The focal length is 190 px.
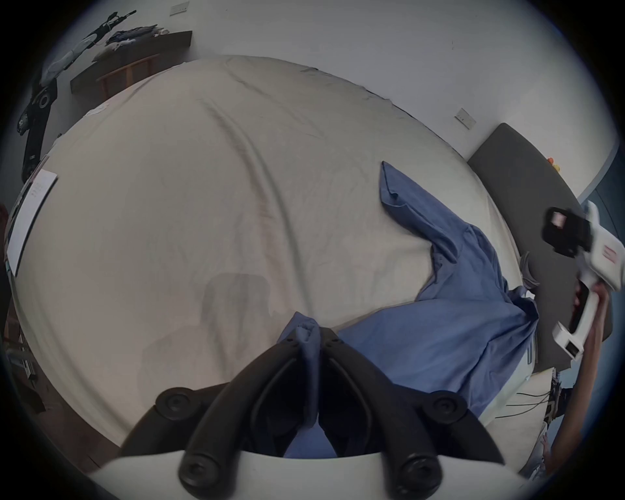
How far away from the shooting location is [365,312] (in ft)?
0.557

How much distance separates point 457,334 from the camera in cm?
18.4

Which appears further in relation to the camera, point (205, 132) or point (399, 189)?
point (399, 189)

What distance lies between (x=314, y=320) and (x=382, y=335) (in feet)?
0.237

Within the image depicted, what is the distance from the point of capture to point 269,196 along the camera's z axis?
0.197 m

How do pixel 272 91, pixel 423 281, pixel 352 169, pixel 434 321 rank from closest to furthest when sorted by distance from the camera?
pixel 434 321
pixel 423 281
pixel 352 169
pixel 272 91

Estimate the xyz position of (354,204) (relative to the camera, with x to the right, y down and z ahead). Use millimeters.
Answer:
(55, -61, 236)

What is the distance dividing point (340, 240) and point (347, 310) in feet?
0.246

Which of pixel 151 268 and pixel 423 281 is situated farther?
pixel 423 281

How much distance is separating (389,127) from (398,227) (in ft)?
1.594

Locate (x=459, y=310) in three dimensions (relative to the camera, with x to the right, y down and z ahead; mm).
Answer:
(210, 86, 203)

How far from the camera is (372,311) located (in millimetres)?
173

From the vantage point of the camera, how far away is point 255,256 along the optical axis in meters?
0.161

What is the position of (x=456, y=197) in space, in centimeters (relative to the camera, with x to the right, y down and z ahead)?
(41.8, -15.5, 42.0)

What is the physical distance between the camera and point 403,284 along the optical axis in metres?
0.201

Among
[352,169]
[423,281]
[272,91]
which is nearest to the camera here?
[423,281]

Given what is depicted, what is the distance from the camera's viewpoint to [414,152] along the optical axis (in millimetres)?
460

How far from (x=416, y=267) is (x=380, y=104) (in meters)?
0.919

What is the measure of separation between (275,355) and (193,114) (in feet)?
1.324

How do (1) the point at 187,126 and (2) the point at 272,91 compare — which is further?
(2) the point at 272,91

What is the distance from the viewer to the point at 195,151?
0.196 meters

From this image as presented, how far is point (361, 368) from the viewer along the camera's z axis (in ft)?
0.211

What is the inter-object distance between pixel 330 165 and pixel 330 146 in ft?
0.210
